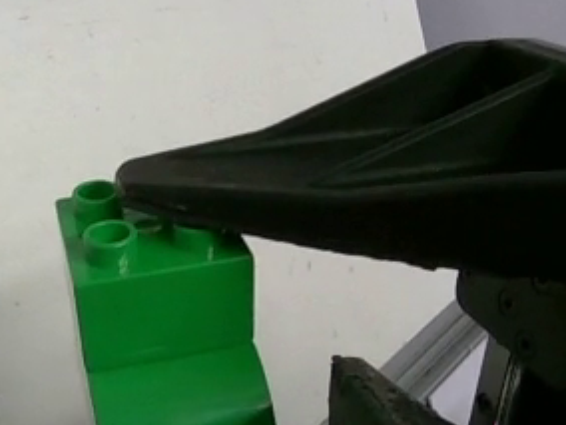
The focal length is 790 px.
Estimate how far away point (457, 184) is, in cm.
11.2
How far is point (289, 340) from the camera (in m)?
0.519
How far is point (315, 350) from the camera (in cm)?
54.0
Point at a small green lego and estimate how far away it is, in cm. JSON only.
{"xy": [164, 292], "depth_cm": 13.4}
